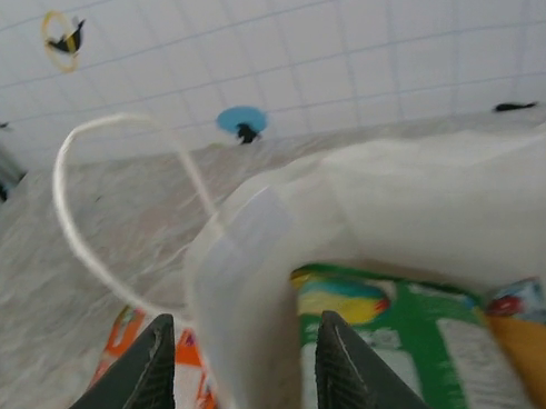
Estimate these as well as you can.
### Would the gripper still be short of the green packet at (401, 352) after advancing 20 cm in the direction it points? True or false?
False.

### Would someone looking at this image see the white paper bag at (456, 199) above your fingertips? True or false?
True.

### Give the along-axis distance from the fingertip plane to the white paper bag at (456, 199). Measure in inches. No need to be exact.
6 in.

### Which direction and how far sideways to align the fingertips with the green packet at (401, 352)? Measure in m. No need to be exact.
0.09 m right.

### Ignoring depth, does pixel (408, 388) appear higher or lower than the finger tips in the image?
Lower.

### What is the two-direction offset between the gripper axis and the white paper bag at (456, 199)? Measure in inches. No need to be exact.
5 in right / 2 in down.

